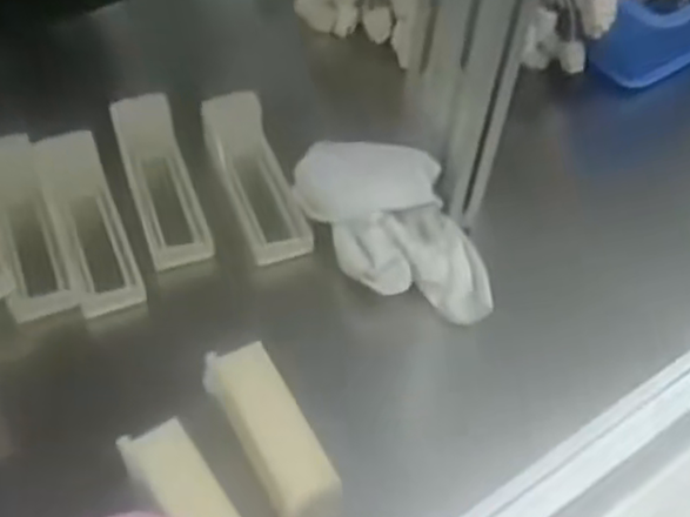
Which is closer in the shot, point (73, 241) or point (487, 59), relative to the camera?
point (487, 59)

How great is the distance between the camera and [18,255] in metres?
0.656

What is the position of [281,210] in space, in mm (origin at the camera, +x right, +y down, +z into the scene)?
(-56, -42, 735)

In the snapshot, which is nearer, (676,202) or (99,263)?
(99,263)

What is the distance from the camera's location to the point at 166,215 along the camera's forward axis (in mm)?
711

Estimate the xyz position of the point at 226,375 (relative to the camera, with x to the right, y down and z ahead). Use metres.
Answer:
(-0.084, 0.083, 0.591)

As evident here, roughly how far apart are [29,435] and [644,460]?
47.9cm

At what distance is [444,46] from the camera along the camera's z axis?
0.633 meters

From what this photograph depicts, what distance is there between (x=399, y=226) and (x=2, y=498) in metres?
0.384

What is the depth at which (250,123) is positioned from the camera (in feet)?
2.431

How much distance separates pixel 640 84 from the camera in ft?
2.777

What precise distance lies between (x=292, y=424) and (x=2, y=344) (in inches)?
10.33

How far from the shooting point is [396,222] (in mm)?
671

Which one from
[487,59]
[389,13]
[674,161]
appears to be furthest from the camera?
[674,161]

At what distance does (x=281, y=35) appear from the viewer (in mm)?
969

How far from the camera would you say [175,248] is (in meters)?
0.691

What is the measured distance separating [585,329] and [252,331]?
0.612m

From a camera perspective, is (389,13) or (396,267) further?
(389,13)

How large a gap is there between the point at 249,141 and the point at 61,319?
0.224m

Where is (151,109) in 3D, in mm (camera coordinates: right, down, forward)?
(-172, -132, 738)

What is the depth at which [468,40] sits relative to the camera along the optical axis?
0.614 meters

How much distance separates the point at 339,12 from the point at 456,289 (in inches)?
14.51

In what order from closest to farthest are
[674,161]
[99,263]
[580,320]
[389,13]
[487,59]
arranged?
[487,59], [99,263], [389,13], [674,161], [580,320]
